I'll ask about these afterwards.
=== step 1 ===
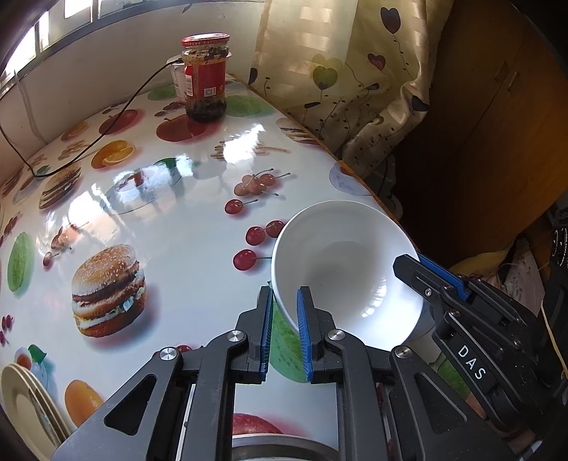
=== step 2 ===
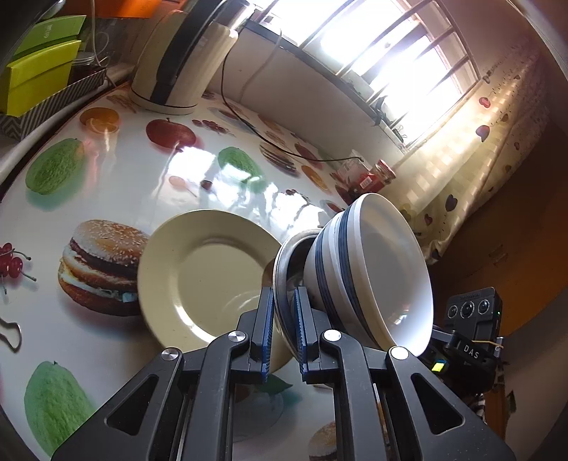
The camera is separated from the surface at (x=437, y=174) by 57cm.
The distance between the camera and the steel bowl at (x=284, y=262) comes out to 13cm.
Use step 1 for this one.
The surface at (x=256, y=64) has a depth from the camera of 35cm.
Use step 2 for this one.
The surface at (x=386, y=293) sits 15cm from the camera.
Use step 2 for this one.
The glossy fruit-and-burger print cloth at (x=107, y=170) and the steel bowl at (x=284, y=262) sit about 21cm from each other.
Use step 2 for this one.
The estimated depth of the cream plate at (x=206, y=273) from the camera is 17cm.
